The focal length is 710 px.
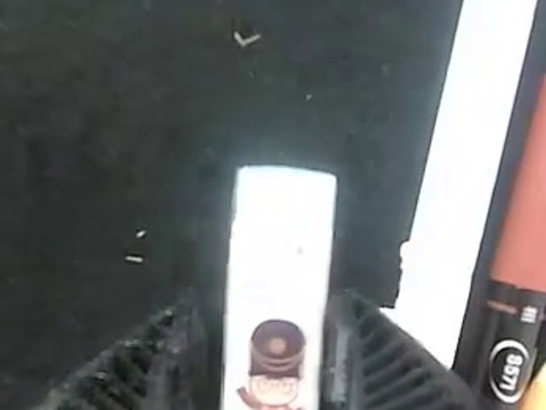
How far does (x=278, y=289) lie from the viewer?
0.116m

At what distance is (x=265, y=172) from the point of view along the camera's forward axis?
0.116 meters

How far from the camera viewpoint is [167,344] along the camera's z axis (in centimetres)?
11.4

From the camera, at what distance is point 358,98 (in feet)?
0.432

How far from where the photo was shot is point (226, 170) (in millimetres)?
131

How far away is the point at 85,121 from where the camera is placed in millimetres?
129

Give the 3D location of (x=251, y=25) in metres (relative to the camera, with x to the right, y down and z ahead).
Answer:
(-0.004, -0.032, 0.129)

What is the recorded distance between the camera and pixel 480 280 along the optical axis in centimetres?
13.6

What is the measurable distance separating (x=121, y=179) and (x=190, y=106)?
0.060ft

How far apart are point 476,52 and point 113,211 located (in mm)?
71

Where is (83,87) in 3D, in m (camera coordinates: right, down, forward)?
(-0.034, -0.021, 0.128)

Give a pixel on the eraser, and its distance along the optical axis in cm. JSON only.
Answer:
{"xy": [273, 395], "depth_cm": 11.7}

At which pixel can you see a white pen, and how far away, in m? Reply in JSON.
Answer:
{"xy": [469, 129], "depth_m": 0.129}

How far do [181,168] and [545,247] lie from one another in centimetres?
6.7

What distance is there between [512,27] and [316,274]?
5.7 centimetres

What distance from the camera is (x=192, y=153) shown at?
130 millimetres
